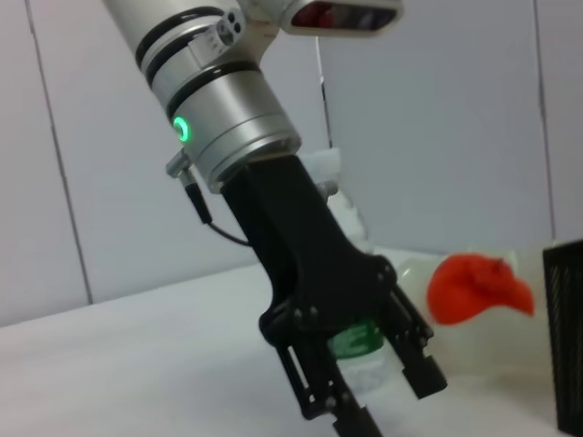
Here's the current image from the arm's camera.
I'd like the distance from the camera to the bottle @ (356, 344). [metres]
0.457 metres from the camera.
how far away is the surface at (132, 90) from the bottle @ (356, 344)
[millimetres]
Approximately 565 millimetres.
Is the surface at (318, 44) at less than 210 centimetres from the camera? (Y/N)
Y
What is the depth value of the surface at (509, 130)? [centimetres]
Maybe 72.9 centimetres.
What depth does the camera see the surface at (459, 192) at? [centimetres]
Approximately 81.2 centimetres.
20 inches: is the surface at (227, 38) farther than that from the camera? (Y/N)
N
